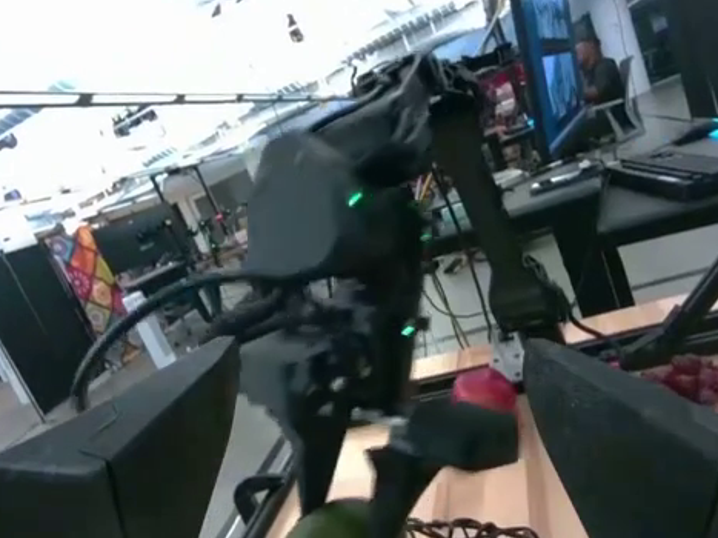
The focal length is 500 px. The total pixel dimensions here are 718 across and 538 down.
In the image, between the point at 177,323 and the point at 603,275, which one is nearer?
the point at 603,275

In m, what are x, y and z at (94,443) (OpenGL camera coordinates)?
(-0.033, -0.022, -0.060)

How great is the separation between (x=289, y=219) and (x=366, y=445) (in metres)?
0.533

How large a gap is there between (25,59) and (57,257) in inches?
73.81

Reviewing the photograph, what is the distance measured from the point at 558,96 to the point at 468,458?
992 millimetres

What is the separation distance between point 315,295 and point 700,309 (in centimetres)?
53.0

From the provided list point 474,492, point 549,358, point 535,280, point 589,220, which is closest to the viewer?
point 549,358

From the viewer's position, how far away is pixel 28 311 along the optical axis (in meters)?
4.590

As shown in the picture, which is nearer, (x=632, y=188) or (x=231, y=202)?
(x=632, y=188)

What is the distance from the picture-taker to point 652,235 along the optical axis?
0.957 meters

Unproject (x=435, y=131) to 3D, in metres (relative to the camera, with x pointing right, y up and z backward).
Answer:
(0.082, 0.148, -0.542)

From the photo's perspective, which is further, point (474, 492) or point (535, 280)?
point (535, 280)

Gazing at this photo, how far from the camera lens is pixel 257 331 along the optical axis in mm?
255

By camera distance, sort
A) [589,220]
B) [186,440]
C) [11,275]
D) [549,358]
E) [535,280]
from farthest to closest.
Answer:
[11,275] > [589,220] > [535,280] > [549,358] > [186,440]

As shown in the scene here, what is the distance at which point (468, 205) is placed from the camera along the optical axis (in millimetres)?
582

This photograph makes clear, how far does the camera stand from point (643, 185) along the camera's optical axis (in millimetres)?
1056

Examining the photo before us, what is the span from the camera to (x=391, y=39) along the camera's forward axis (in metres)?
4.702

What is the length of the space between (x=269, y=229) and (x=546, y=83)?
0.895 metres

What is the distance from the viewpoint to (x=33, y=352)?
4.563m

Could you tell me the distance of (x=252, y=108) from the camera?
505.9 cm

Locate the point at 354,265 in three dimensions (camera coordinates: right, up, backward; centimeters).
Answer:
(-0.3, 0.2, -24.5)

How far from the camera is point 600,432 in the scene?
8.2 centimetres

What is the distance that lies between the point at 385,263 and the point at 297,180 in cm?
6.8
